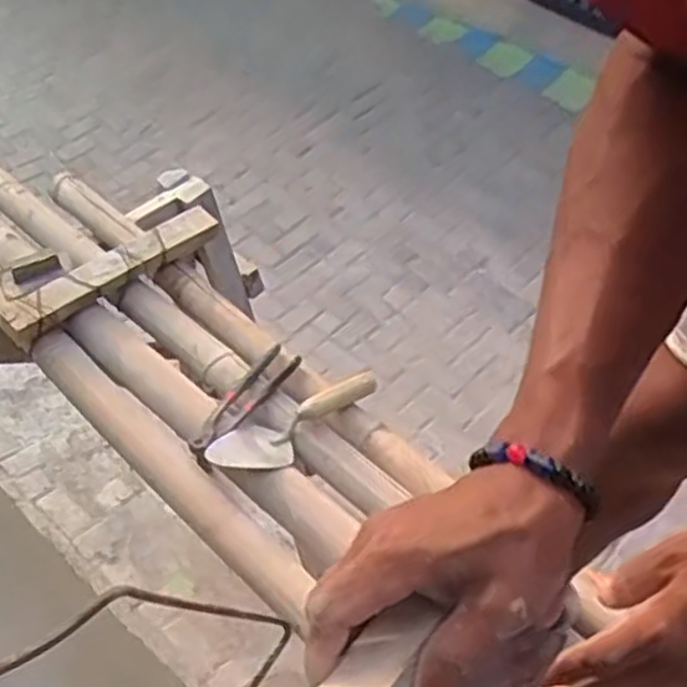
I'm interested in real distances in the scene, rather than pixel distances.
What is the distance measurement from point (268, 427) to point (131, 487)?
1580 millimetres

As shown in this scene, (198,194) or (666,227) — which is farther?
(198,194)

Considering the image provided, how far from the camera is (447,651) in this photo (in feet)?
1.16

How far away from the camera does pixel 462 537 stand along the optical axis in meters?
0.35

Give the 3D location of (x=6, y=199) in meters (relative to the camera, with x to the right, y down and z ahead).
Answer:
(-0.553, -0.236, 1.372)

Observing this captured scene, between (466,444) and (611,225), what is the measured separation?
2446mm

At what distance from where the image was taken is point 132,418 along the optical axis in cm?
113.8

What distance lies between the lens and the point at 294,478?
1.09 metres

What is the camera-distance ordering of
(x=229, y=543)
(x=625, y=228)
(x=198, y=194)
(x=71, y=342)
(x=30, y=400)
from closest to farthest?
(x=625, y=228) < (x=229, y=543) < (x=71, y=342) < (x=198, y=194) < (x=30, y=400)

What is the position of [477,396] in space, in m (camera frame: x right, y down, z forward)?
(0.439, 0.181, 2.920)

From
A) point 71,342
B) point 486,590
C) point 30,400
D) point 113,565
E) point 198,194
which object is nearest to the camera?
point 486,590

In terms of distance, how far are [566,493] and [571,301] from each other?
92mm

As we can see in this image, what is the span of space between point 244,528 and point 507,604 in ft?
2.44

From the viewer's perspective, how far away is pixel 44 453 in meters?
2.59

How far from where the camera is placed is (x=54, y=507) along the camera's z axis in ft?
8.08

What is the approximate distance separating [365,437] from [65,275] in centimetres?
49.5

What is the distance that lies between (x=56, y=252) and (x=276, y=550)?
22.89 inches

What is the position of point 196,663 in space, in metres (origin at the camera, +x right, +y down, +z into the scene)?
(-0.403, 0.880, 2.271)

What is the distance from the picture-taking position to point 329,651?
35.8 cm

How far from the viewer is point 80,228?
136.2cm

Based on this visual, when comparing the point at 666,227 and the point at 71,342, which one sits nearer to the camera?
the point at 666,227

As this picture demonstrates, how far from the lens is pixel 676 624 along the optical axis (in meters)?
0.44

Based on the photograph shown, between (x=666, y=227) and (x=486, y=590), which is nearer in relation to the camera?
(x=486, y=590)
